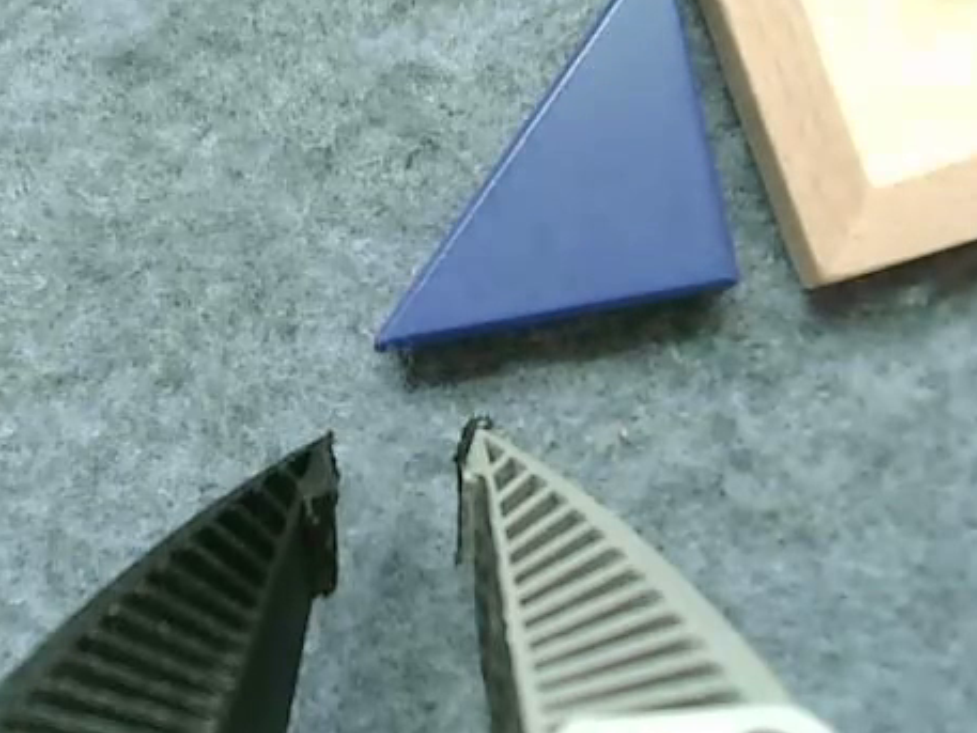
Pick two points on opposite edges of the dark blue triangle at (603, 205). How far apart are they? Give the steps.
Actual size ≈ 3.3 cm
Opposite edges: (513, 141), (721, 288)
Apparent size = √((721 - 513)² + (288 - 141)²) = 255 px
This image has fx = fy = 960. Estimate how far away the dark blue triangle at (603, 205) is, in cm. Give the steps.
Depth = focal length × actual size / apparent size = 960 × 3.3 / 255 = 12.4 cm
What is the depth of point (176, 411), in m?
0.141
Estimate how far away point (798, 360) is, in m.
0.129
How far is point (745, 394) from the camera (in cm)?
13.0
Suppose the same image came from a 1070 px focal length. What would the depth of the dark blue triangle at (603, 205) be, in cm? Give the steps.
Depth = focal length × actual size / apparent size = 1070 × 3.3 / 255 = 13.8 cm
